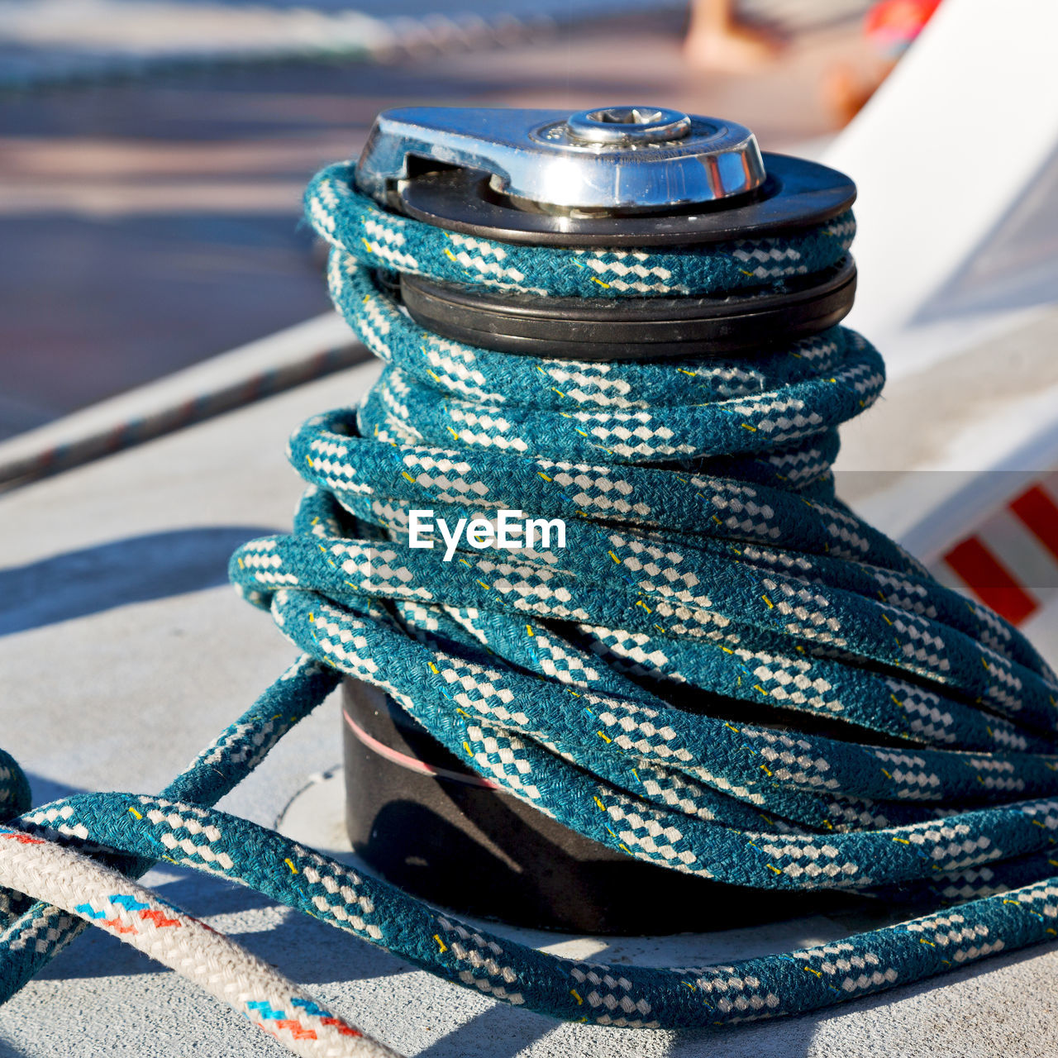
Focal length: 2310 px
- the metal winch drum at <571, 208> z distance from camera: 0.582 metres.
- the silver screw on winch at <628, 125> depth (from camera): 0.597 metres.
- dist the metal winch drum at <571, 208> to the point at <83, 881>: 0.204 metres.
